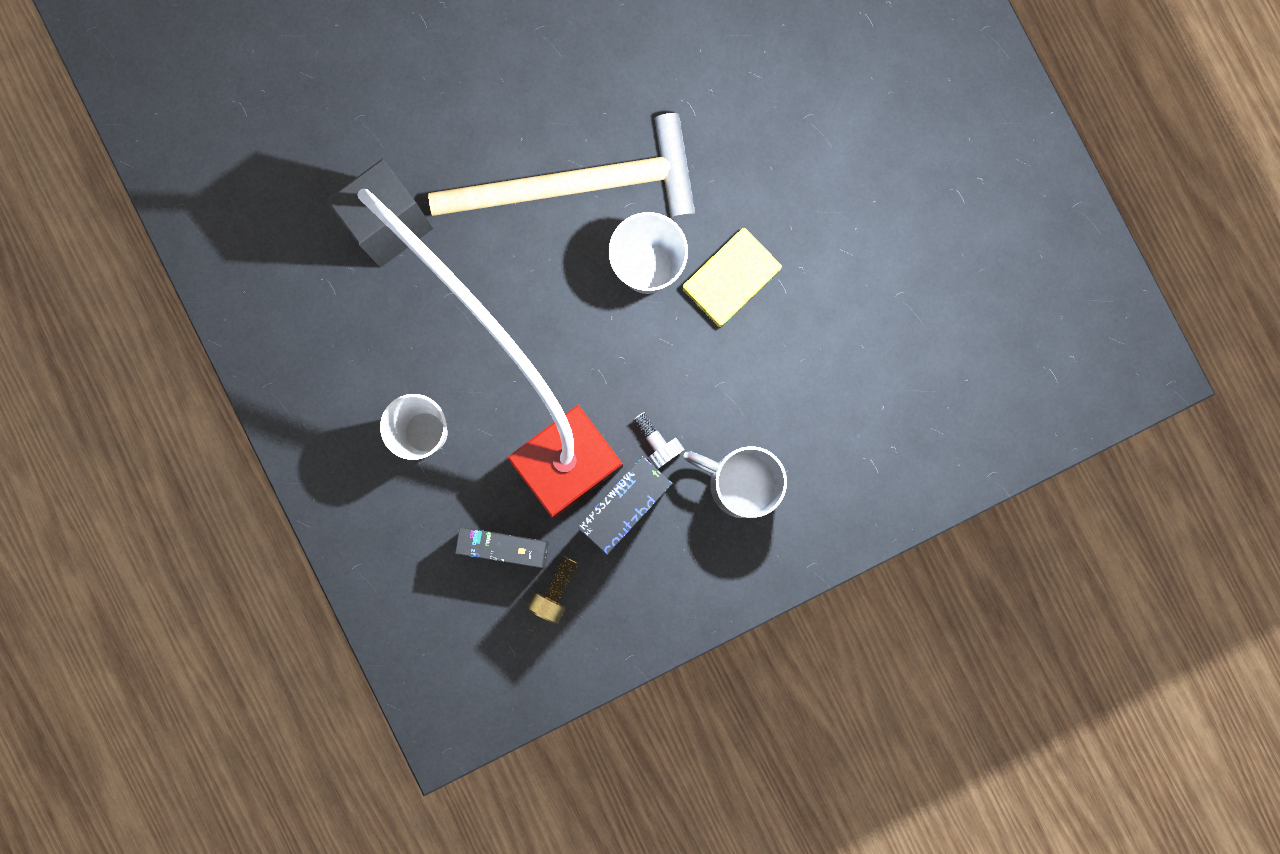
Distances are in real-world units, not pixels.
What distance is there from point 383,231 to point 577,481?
1.044 feet

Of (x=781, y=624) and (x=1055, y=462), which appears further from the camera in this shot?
(x=781, y=624)

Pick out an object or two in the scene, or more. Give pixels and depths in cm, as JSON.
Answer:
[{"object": "cup", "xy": [413, 427], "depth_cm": 182.2}, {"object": "box", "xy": [624, 505], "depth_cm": 164.0}]

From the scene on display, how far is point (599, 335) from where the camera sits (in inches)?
72.16

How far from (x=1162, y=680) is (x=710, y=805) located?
2.324ft

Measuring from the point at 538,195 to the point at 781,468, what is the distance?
1.308 feet

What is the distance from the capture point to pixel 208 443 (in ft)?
8.456

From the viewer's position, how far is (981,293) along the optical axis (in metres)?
1.838

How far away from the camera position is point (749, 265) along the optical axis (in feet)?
5.931

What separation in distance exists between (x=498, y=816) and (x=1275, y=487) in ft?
4.193

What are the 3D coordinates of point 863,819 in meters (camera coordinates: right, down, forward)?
(0.336, 0.589, 2.552)

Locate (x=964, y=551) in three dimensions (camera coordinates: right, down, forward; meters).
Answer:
(0.492, 0.189, 2.576)

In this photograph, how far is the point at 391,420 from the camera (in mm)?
1750

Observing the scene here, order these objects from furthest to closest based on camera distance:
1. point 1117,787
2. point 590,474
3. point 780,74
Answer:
point 1117,787
point 780,74
point 590,474

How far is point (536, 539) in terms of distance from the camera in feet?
5.932

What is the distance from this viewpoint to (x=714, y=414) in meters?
1.829

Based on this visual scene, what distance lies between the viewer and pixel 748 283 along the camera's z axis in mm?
1807
